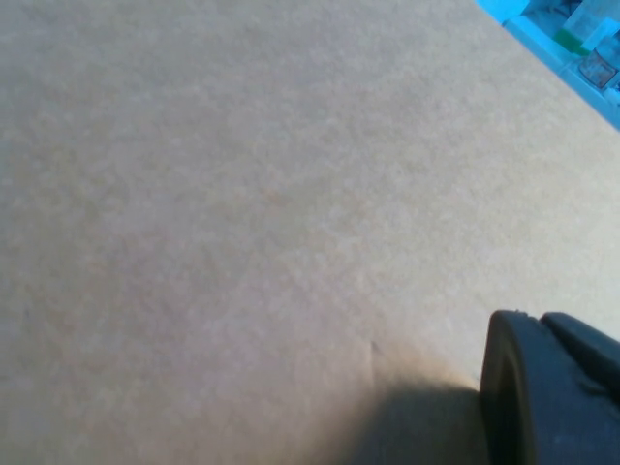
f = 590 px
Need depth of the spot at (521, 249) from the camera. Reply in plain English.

From the look of it, the spot at (521, 249) is 205 mm from the camera.

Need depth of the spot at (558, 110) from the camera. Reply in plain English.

From the look of it, the spot at (558, 110) is 274 mm from the camera.

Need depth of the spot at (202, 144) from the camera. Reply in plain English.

From the look of it, the spot at (202, 144) is 181 mm from the camera.

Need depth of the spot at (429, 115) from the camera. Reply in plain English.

From the look of it, the spot at (429, 115) is 232 mm from the camera.

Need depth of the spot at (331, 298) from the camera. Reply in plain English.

From the look of it, the spot at (331, 298) is 162 mm from the camera.

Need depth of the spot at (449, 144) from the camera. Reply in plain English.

From the look of it, the spot at (449, 144) is 226 mm from the camera.

